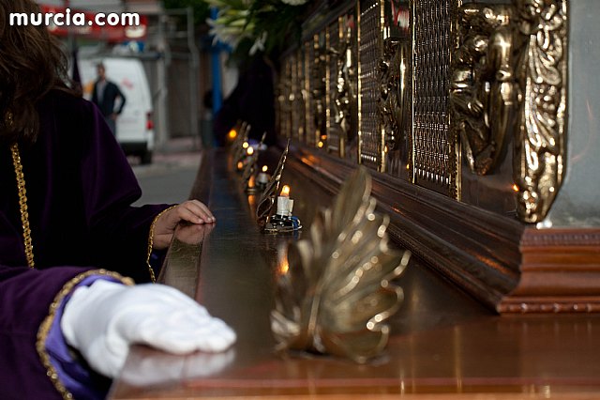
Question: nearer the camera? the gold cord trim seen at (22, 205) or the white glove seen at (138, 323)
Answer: white glove

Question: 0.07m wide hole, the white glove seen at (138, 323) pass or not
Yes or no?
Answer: No.

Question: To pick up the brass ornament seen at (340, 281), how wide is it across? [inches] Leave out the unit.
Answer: 4.8

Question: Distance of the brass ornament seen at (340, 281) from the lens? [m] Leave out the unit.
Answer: 1.495

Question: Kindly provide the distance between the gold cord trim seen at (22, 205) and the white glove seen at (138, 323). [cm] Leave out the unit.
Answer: 73.6

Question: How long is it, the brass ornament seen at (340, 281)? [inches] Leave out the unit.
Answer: 7.8

